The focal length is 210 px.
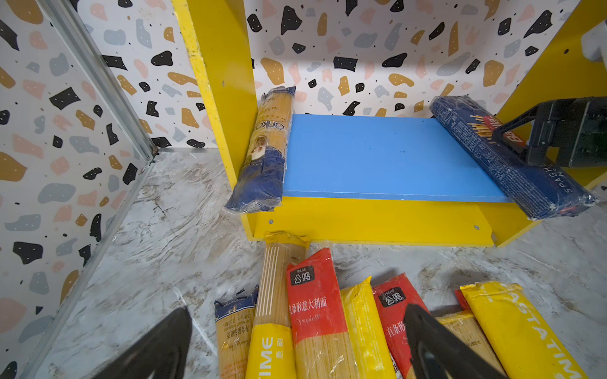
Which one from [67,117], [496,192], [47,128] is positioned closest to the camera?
[496,192]

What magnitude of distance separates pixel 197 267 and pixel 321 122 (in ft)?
1.138

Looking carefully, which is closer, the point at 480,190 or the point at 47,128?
the point at 480,190

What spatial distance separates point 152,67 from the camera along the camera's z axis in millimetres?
460

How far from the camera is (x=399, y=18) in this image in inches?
16.33

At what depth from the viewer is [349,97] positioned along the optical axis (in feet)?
1.719

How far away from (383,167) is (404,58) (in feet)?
0.935

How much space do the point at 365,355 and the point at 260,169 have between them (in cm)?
25.7

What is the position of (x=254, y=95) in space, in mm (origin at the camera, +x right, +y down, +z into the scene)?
(-84, -177, 389)

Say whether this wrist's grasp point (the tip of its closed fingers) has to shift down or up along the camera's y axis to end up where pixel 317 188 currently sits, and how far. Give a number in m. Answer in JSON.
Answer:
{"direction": "up", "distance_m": 0.066}

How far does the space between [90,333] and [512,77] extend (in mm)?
950

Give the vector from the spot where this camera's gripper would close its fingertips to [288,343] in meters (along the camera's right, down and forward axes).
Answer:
(-0.015, 0.129, 0.191)

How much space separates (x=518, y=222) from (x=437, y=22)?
38.8 cm

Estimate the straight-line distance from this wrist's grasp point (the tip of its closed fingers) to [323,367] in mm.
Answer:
211

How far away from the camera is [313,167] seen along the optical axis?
34.2 centimetres

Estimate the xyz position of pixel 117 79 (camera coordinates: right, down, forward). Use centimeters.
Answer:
(-40.7, -25.2, 47.5)

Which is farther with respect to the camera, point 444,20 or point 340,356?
point 444,20

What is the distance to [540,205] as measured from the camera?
0.282 meters

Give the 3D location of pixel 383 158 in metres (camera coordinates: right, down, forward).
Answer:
(0.141, -0.065, 0.358)

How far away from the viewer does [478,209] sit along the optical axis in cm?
46.5

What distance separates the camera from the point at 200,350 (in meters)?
0.317

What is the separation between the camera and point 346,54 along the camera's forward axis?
45.8 centimetres

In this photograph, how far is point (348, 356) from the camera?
10.16 inches

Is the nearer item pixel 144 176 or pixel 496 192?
pixel 496 192

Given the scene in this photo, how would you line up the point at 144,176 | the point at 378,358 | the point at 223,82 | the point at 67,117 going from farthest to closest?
the point at 144,176
the point at 67,117
the point at 378,358
the point at 223,82

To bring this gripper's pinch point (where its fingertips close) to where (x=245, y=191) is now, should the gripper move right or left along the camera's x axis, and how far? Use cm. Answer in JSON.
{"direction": "left", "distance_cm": 6.6}

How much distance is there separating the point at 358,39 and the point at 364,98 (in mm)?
122
